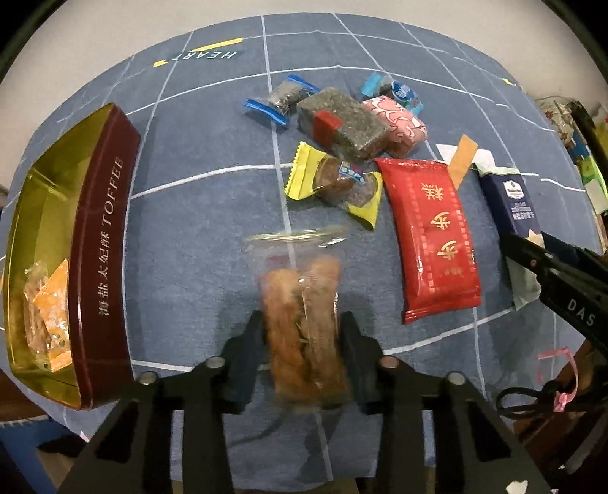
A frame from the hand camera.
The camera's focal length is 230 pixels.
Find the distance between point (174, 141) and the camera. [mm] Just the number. 158
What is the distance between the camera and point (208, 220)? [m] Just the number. 0.140
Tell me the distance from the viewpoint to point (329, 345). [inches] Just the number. 4.1
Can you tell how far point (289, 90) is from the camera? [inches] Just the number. 5.8
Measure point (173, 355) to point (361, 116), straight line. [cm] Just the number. 19.5
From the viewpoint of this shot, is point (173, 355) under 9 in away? yes
